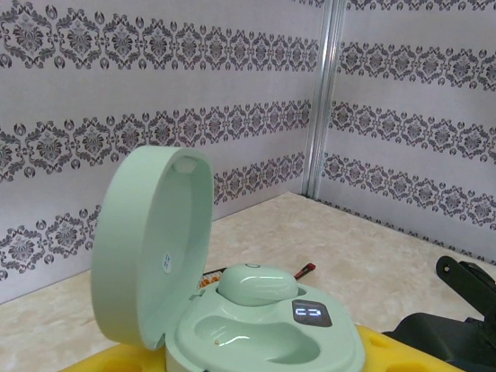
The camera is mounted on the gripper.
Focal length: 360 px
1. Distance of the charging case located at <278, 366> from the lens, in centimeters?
5.8 cm
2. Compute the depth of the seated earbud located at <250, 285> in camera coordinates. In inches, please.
3.4 in
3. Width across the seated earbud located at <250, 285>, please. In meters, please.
0.010 m
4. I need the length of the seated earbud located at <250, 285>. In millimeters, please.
20 mm
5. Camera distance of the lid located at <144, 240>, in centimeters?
5.4 cm
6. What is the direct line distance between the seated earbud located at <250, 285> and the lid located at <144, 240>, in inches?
1.5 in
